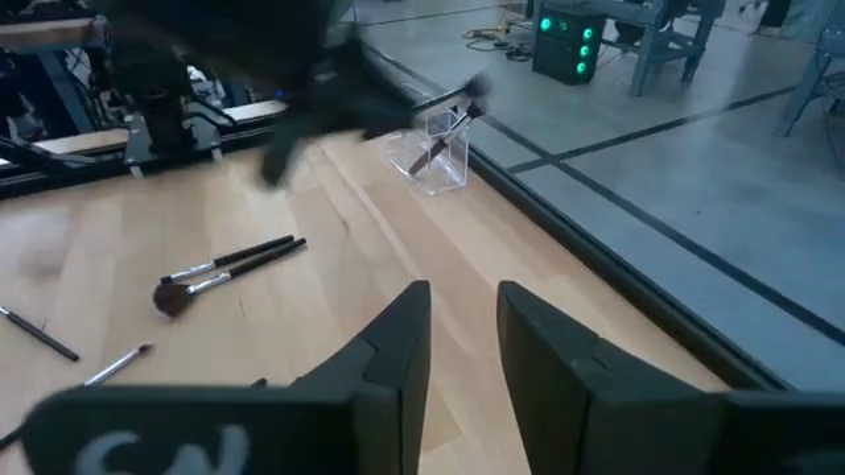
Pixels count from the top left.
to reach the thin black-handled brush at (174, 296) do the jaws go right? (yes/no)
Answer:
no
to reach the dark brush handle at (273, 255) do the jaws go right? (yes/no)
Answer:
no
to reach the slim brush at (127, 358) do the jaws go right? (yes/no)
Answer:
no
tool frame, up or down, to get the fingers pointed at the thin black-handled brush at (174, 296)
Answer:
down
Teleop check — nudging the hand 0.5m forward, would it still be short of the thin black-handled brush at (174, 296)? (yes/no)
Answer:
no
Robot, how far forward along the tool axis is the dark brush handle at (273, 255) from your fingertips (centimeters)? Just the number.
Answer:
31.2
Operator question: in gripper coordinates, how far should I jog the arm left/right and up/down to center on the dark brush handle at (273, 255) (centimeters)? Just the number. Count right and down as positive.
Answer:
-16.6, 11.8
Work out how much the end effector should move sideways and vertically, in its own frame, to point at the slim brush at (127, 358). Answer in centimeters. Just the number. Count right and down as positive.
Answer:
-25.1, 15.8
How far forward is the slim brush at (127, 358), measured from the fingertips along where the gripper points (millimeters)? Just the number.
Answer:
192
